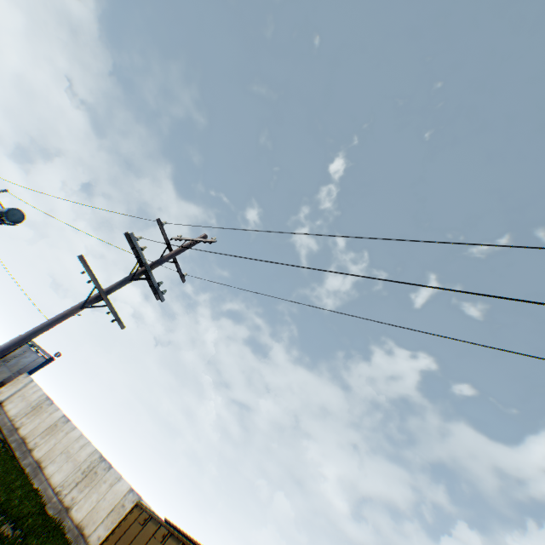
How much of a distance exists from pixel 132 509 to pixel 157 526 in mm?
2450

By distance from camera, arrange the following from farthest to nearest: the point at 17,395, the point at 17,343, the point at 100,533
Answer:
the point at 17,395 > the point at 100,533 > the point at 17,343

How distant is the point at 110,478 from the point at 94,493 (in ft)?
3.27

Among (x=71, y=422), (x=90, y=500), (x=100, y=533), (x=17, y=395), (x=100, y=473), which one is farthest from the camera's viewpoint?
(x=17, y=395)

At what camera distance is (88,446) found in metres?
20.3

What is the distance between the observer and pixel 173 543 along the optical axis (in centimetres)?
860

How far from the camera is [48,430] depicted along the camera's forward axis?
22297 millimetres

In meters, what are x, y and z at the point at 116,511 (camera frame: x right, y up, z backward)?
(-9.26, -14.15, -16.14)

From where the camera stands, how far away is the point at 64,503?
56.1 ft

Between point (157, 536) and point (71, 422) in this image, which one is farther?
point (71, 422)

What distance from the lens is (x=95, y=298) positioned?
7.14m

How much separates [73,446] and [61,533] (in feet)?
20.8

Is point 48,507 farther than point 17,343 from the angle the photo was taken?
Yes

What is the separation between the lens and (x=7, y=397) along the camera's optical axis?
88.0ft

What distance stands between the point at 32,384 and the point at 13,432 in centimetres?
589

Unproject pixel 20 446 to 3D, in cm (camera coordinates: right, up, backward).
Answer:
(-1978, -1369, -2142)

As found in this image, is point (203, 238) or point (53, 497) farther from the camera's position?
point (53, 497)

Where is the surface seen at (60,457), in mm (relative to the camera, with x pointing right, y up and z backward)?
(-15471, -13541, -19922)

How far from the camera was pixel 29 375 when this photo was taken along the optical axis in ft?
95.2

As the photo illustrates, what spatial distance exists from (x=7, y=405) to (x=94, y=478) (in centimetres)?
1537

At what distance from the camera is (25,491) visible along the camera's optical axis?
48.3ft

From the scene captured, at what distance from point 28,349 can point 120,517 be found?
28.5 metres

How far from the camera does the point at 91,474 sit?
18359mm
